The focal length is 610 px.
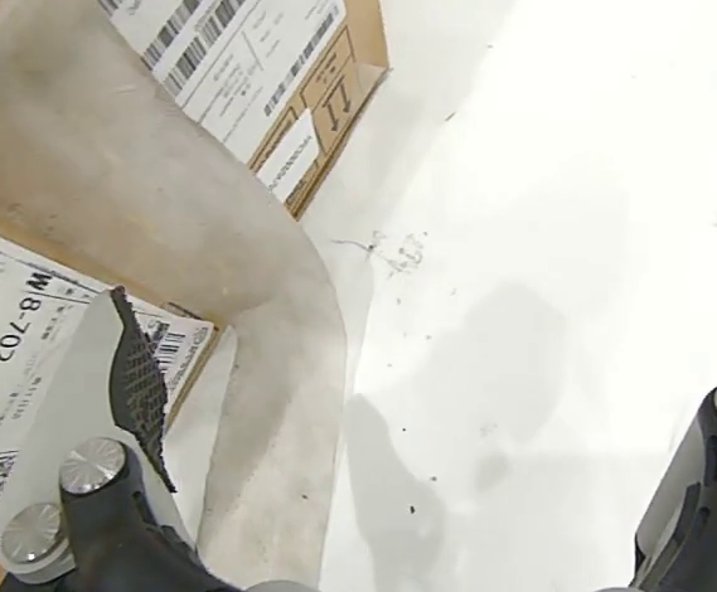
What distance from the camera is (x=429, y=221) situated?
0.251 m

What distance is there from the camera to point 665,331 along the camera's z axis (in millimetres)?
221

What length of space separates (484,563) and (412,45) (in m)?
0.218

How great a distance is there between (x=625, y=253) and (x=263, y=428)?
0.509 ft

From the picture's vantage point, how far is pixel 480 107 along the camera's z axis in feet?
0.855

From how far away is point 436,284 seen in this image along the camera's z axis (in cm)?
24.4

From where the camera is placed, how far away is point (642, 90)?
0.813 feet

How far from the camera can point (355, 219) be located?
0.846ft

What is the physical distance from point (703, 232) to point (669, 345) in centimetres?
5.1

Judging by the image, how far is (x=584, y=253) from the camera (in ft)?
0.773

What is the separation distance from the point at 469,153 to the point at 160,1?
0.142 meters

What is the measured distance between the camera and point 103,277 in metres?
0.175

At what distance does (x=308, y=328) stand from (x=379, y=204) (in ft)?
0.189

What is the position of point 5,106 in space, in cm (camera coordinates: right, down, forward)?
(-6.9, -3.7, 12.9)

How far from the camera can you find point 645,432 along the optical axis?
8.44 inches

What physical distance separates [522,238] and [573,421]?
0.074 metres

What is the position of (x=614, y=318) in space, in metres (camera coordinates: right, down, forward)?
(0.096, 0.010, 0.227)

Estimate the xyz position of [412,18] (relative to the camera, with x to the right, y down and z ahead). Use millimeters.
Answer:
(21, -131, 279)
